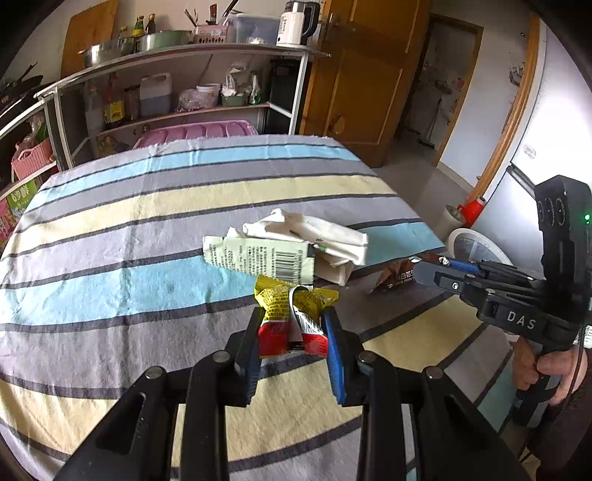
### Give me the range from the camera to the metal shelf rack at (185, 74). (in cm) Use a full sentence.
The distance from the camera to the metal shelf rack at (185, 74) is 80 cm.

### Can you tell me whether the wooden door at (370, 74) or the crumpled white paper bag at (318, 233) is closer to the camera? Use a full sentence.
Depth-wise, of the wooden door at (370, 74) and the crumpled white paper bag at (318, 233), the nearer is the crumpled white paper bag.

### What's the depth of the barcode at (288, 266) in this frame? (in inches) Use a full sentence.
Looking through the camera, the barcode at (288, 266) is about 6 in away.

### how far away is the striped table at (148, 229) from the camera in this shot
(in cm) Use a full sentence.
The distance from the camera to the striped table at (148, 229) is 18 cm.

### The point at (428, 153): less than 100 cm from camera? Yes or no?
no

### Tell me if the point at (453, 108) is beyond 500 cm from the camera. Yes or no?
no

